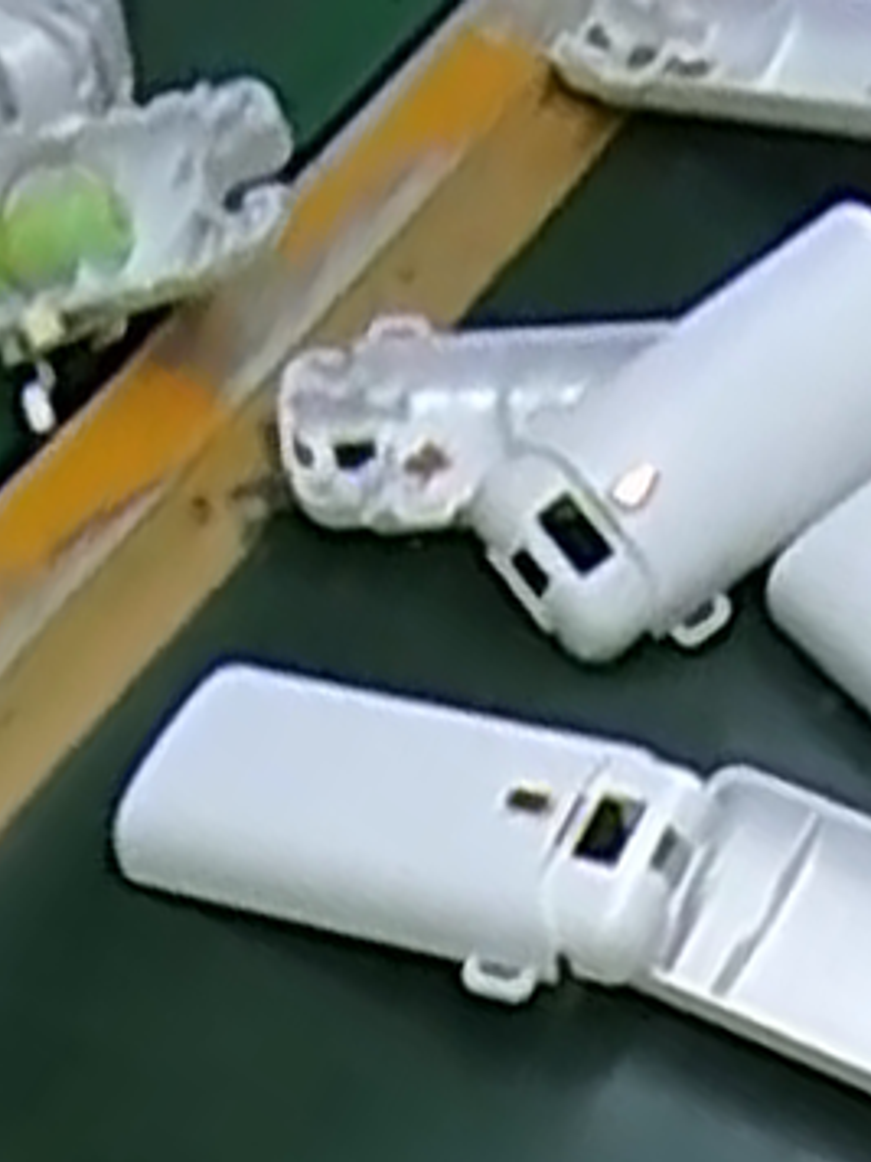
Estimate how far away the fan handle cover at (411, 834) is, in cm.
40.8
